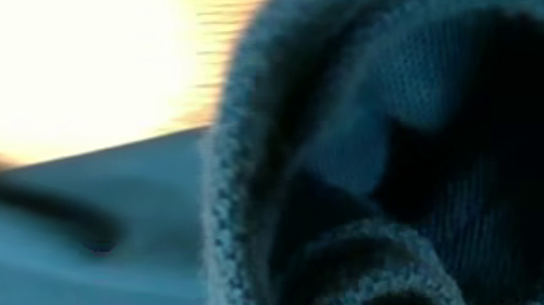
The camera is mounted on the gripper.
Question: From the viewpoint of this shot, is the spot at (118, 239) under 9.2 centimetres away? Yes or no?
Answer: no

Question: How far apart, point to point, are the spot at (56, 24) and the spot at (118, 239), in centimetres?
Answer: about 7.3 centimetres

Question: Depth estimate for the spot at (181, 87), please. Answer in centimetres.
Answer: about 19.5 centimetres

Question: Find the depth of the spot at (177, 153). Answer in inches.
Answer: about 7.8 inches

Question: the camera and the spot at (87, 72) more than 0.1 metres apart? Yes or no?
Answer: yes

